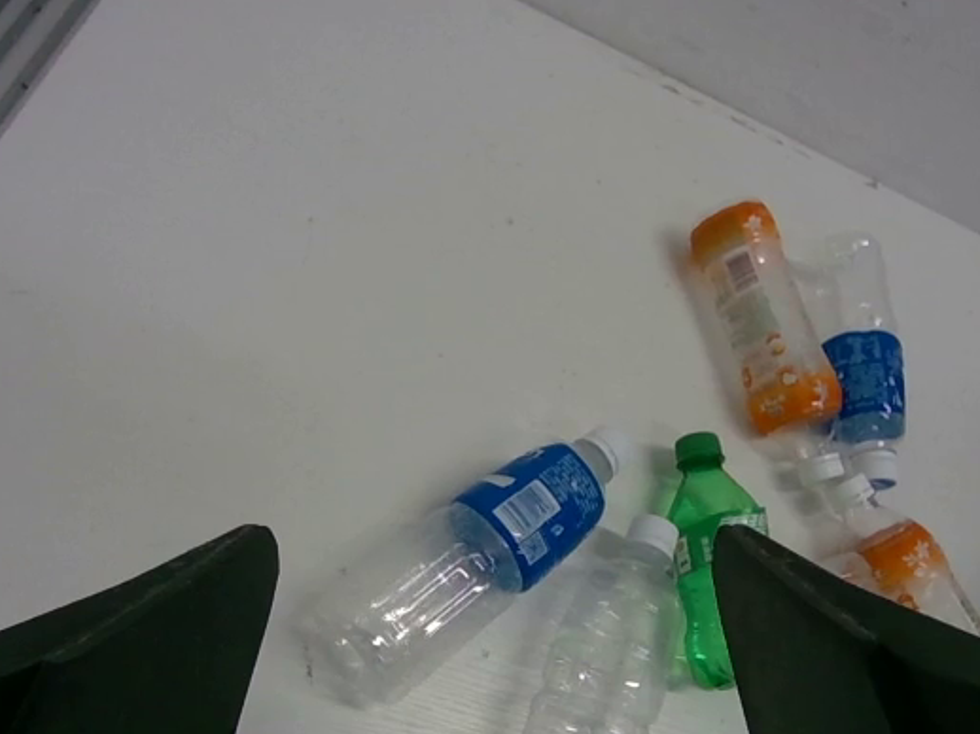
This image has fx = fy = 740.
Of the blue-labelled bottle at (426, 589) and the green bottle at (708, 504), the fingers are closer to the blue-labelled bottle.
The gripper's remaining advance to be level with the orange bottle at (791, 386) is 27.7 centimeters.
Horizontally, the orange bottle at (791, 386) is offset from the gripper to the right.
